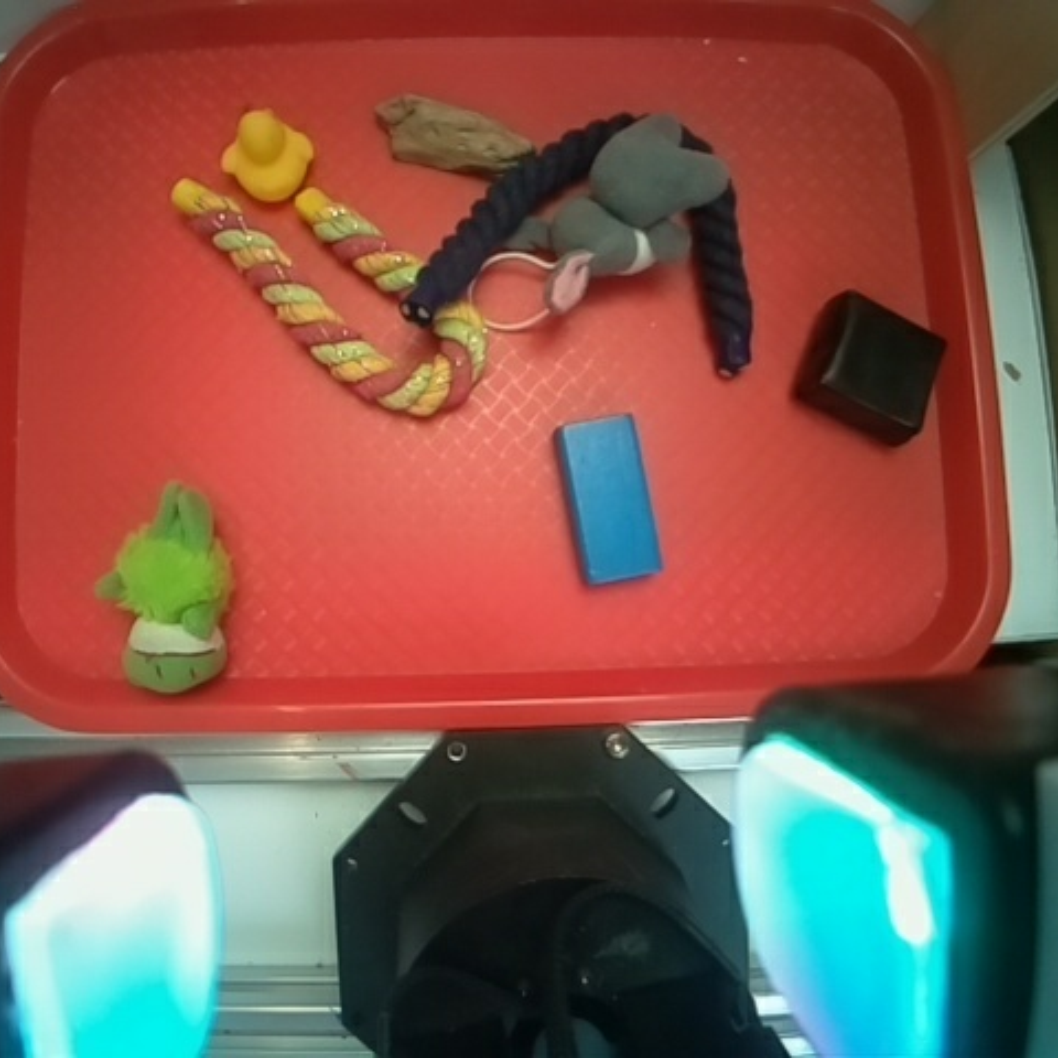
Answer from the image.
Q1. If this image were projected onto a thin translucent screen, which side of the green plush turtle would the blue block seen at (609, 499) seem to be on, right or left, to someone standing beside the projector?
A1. Right

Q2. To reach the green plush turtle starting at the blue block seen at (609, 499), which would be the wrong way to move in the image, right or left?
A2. Right

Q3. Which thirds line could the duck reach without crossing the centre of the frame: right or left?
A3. Left

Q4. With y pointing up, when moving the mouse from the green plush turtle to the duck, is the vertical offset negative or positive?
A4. Positive

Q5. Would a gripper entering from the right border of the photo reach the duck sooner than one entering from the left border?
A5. No

